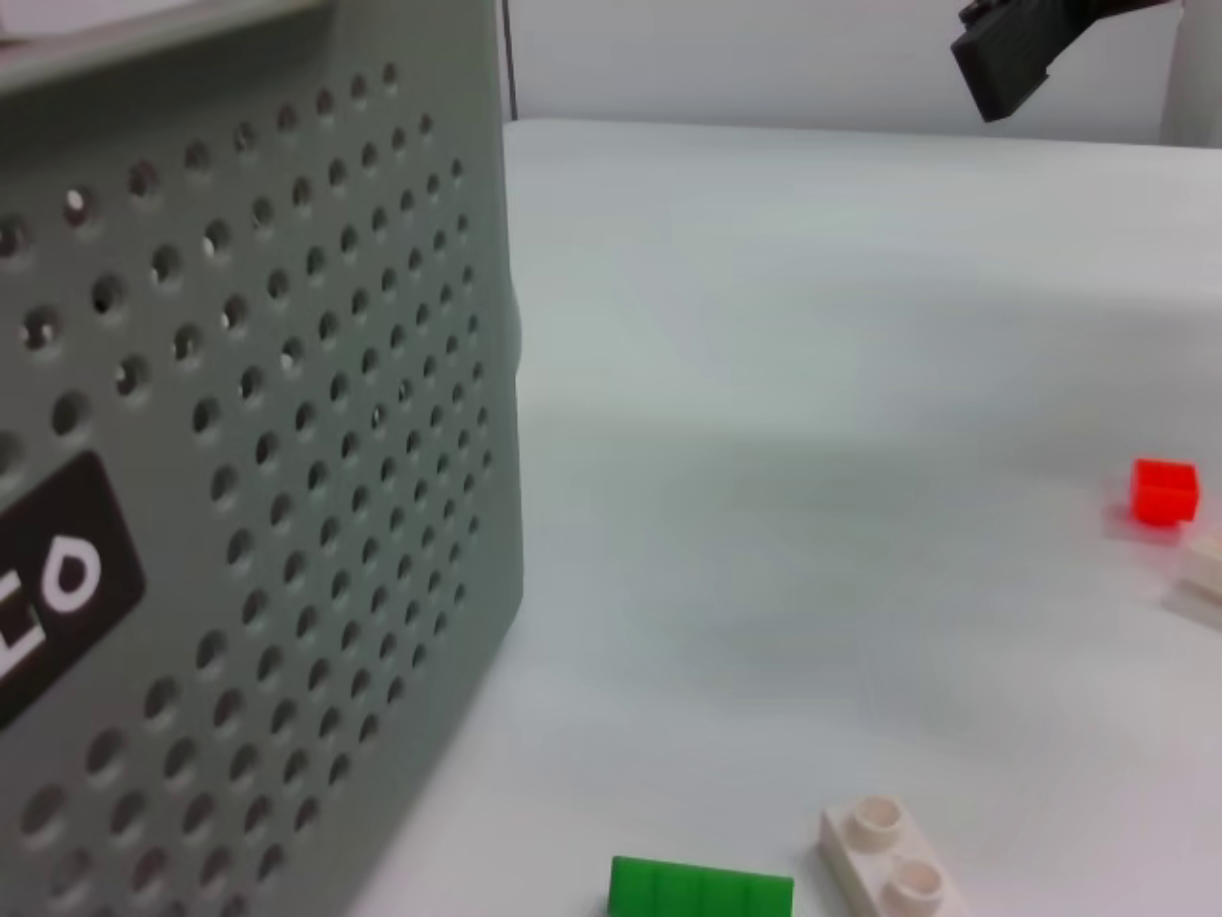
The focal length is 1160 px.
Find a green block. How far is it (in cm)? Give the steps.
Pixel: (646, 887)
Endpoints: (610, 887), (793, 887)
Span in pixels = 793 − 610 = 183 px
Physical span ≈ 3.1 cm
Distance = focal length × physical span / span in pixels = 1160 × 3.1 / 183 = 19.7 cm
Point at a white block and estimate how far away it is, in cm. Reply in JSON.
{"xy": [884, 864], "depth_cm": 21.0}
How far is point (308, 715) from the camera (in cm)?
18.4
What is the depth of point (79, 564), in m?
0.134
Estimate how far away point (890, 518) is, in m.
0.327
